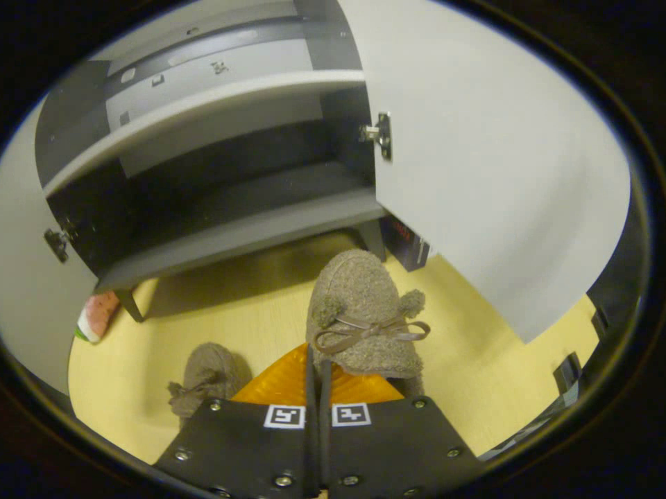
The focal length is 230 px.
1. Roughly how far is the shoe cabinet near (238,229) from the yellow floor near (480,367) in the actual scene? Roughly is fine.
38 centimeters.
2. From this vantage point, how far off is the yellow floor near (480,367)? Roughly is fine.
20 centimeters.
3. Not the pixel distance, the real one: how far is the spot at (227,119) from the spot at (293,343)? Roughly is fine.
54 centimeters.
4. Give me the direct distance from the spot at (325,380) to the spot at (329,162). Roughly is fine.
50 centimeters.
